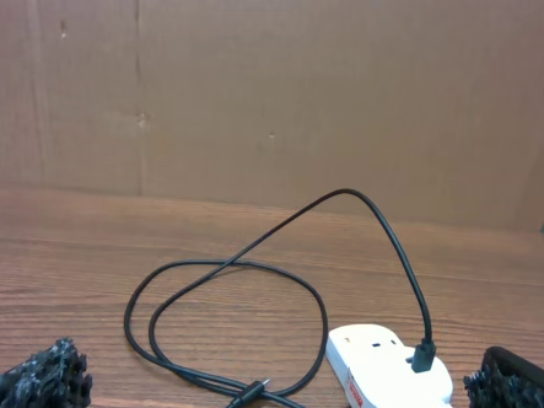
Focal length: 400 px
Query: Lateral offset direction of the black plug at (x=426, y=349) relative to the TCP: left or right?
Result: Right.
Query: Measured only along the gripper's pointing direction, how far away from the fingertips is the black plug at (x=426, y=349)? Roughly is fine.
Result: ~5 inches.
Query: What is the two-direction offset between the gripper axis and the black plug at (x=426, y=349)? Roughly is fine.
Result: Right 4 inches, down 5 inches.
